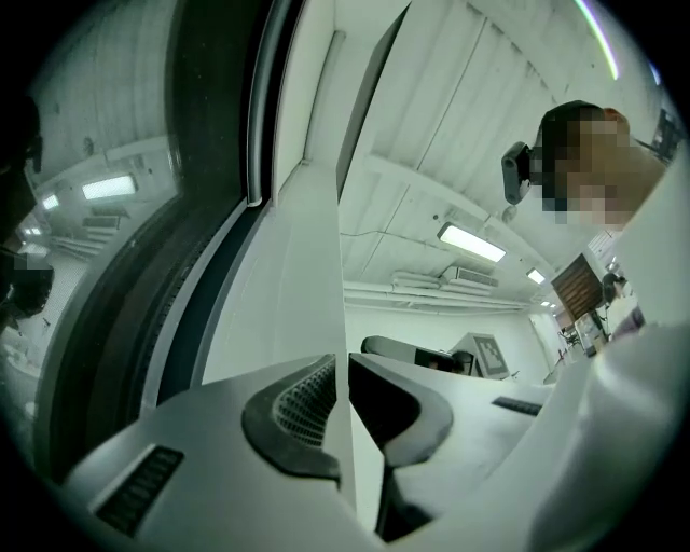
[request] The spot at pixel column 457, row 314 is it farther from camera than the spot at pixel column 343, row 238?
[reply] yes
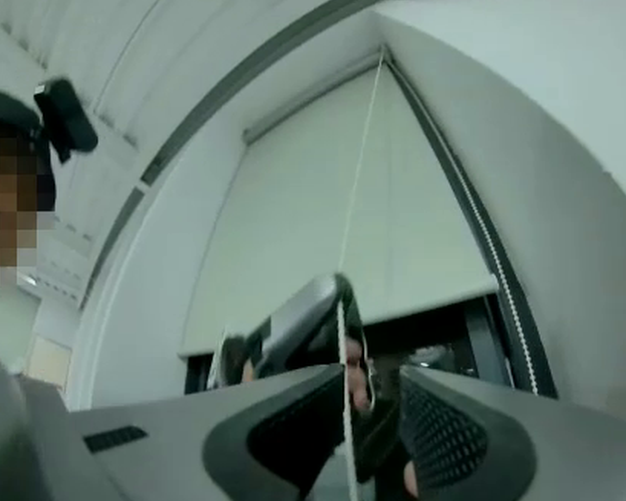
[request] The spot at pixel column 245, row 137 is it farther from camera than the spot at pixel column 208, row 169?
[reply] yes
